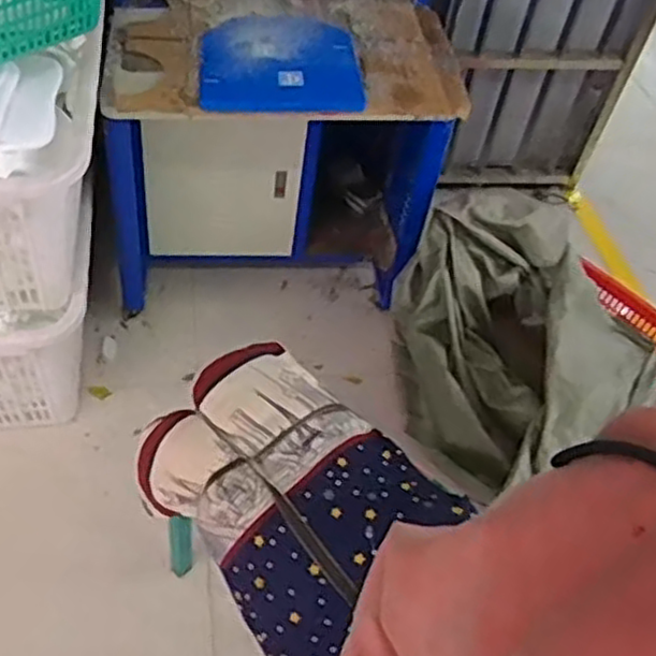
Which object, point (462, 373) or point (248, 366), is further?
point (462, 373)

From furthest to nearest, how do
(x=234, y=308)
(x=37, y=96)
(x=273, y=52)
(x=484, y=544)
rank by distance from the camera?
(x=234, y=308), (x=273, y=52), (x=37, y=96), (x=484, y=544)

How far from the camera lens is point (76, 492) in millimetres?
1512

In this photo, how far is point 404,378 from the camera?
1.52 m

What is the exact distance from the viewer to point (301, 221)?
1.72 meters

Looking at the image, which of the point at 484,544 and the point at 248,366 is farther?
the point at 248,366

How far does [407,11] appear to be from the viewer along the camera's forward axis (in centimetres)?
146.2

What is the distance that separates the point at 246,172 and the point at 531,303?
0.63 meters

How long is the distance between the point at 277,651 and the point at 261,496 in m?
0.18

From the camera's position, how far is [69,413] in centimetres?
150.6

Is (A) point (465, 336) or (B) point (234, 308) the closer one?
(A) point (465, 336)

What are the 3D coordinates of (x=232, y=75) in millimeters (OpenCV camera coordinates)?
(-170, -454, 1299)

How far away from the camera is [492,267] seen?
1.49 metres

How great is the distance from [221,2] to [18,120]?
65.5 centimetres

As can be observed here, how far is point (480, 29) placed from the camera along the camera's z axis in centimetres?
178.2

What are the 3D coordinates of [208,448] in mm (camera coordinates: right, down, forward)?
(-166, 164, 1048)

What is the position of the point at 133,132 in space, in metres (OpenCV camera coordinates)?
(-0.364, -0.367, 1.345)

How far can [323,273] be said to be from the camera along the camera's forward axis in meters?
1.82

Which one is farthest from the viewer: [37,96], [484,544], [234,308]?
[234,308]

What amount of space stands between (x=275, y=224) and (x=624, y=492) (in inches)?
57.73

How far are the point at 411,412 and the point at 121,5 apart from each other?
3.262 feet

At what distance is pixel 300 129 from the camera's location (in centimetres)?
147.5

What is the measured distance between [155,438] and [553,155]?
1.41 meters
